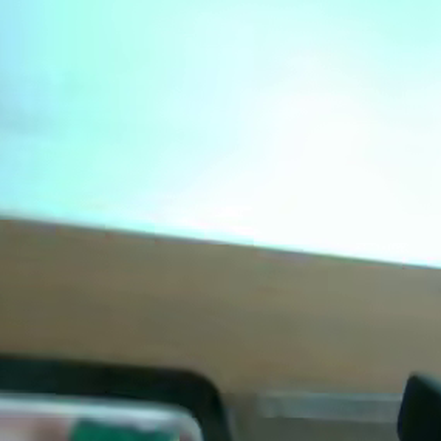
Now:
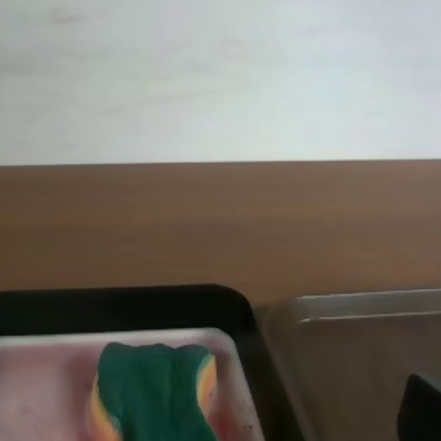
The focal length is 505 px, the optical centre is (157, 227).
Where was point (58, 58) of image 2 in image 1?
[63, 123]
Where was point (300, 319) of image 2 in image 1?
[265, 414]
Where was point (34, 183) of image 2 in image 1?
[22, 238]
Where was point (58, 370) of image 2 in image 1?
[25, 440]
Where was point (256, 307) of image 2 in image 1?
[224, 396]
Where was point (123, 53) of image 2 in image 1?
[125, 128]
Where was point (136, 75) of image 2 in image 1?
[135, 149]
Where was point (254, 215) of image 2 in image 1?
[230, 300]
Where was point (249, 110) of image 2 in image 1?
[237, 197]
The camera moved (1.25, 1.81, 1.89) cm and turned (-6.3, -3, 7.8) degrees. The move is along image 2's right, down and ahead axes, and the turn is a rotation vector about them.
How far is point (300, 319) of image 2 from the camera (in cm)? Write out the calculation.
Match in image 1: (265, 414)
Lens distortion: small
Without the rotation = (265, 414) rotated by (6.3, 3, -7.8) degrees = (309, 338)
Shift in y = 338 − 319 = 19 px
Pixels from centre = 338 − 227 = 111 px
Depth = (focal length × move down − pixels from centre × move ahead) / shift = (505 × 1.81 − 111 × 1.89) / 19 = (914.05 − 209.79) / 19 = 704.26 / 19 = 37.1 cm
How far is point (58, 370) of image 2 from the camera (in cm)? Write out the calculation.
Match in image 1: (25, 440)
Lens distortion: small
Without the rotation = (25, 440) rotated by (6.3, 3, -7.8) degrees = (82, 389)
Shift in x = 82 − 58 = 24 px
Pixels from centre = 82 − 157 = -75 px
Depth = (focal length × move right − pixels from centre × move ahead) / shift = (505 × 1.25 − (-75) × 1.89) / 24 = (631.25 − (-141.75)) / 24 = 773 / 24 = 32.2 cm
